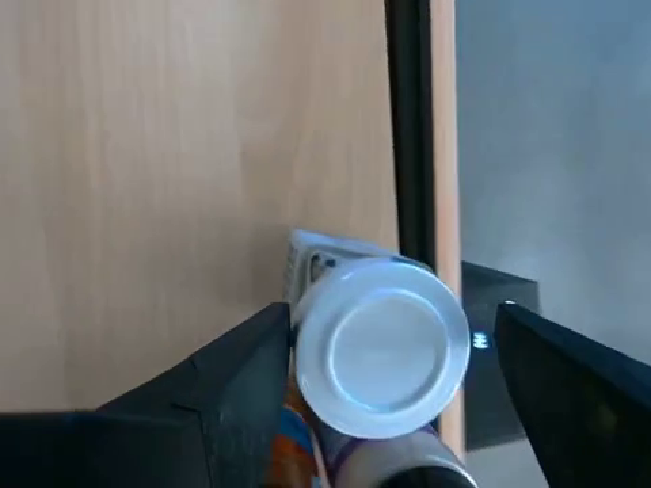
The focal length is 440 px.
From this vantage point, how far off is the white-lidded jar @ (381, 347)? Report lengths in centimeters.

Maybe 10.4 cm.

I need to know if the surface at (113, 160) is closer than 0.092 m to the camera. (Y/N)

N

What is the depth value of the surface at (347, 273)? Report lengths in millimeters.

Roughly 102 mm from the viewpoint.

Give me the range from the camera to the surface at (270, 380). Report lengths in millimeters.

About 88 mm from the camera.

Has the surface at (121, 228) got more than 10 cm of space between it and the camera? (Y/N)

Y

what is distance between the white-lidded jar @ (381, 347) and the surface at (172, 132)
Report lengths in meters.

Around 0.140 m.

